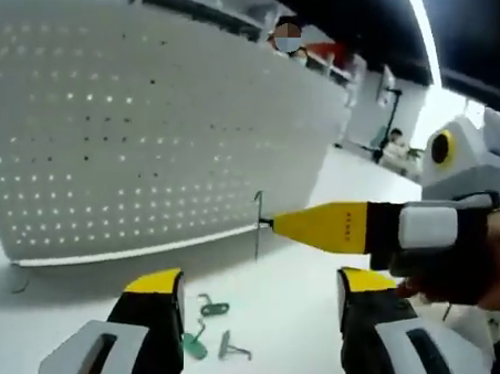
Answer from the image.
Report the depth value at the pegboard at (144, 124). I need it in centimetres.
27.6 cm
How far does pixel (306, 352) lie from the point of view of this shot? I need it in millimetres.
272 mm
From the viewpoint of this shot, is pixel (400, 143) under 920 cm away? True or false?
true
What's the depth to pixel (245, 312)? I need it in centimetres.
32.7 cm
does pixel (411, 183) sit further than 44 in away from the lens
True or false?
true
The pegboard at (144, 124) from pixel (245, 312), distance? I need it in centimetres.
30.5 cm
